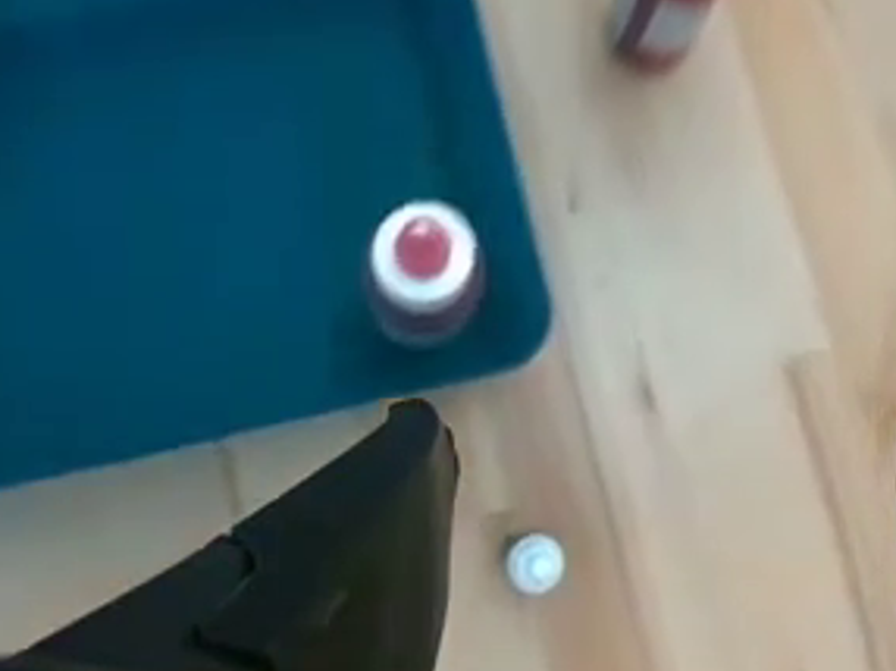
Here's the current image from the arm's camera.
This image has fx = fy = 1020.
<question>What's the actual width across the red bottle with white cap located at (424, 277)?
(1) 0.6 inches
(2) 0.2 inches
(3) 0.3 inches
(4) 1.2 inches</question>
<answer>4</answer>
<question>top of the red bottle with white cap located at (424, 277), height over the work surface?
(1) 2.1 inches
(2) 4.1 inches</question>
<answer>2</answer>
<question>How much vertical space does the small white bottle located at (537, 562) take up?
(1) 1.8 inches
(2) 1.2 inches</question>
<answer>2</answer>
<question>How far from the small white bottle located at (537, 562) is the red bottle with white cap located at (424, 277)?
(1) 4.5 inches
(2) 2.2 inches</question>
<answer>1</answer>
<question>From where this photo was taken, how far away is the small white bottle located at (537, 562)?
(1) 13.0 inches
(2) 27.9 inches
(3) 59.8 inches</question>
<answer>1</answer>
